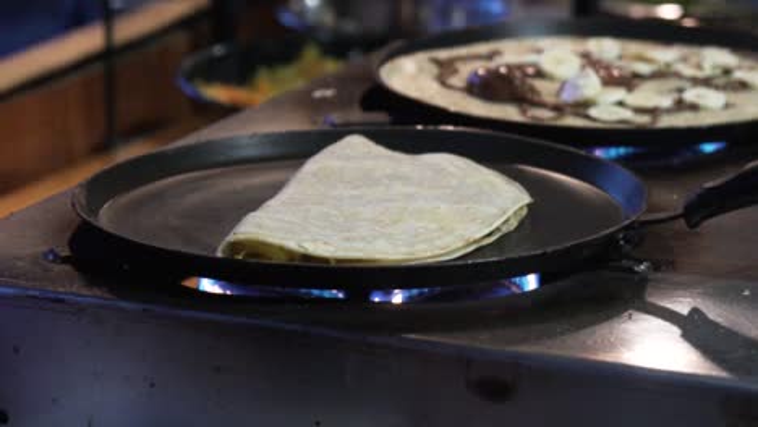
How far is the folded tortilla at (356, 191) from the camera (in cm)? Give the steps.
Edge pixels: (243, 216), (524, 216)
Physical size: about 13.7 cm
Apparent size = 524 - 243 = 281 px
Focal length: about 1790 px
Distance = focal length * physical size / apparent size = 1790 * 13.7 / 281 = 87.3 cm
